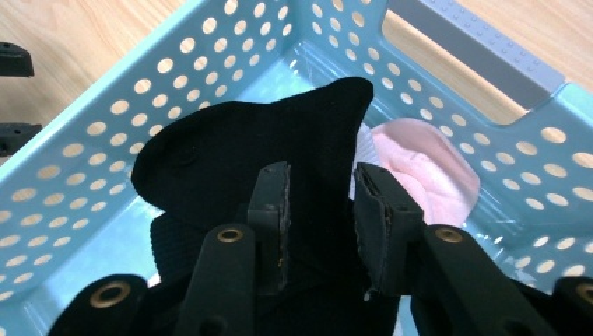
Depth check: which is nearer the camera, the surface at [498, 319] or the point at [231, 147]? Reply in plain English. The surface at [498, 319], it seems.
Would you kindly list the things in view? A basket, fabric items, gripper fingers and a wooden surface.
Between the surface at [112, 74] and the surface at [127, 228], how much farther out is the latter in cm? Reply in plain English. 6.7cm behind.
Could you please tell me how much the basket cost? I'm sorry, but the photo doesn't show what the basket cost.
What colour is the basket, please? The basket is light blue.
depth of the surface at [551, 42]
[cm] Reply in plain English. 20.5cm, roughly.
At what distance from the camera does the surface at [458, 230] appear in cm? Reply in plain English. Close to 7.2cm.
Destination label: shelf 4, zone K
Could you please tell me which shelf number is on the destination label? Shelf 4.
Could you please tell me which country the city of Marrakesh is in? Marrakesh is in Morocco.
